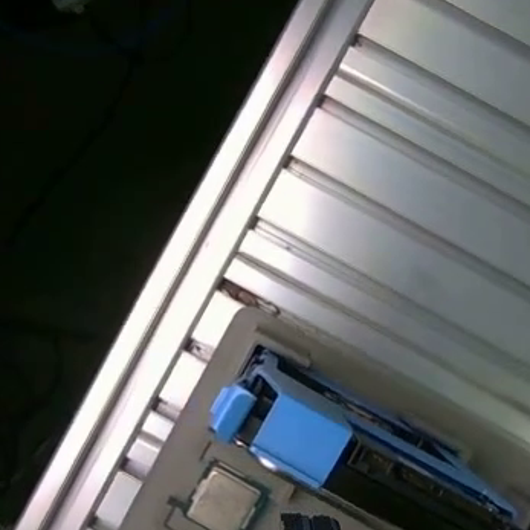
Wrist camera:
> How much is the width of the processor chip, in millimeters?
Just about 35 mm.
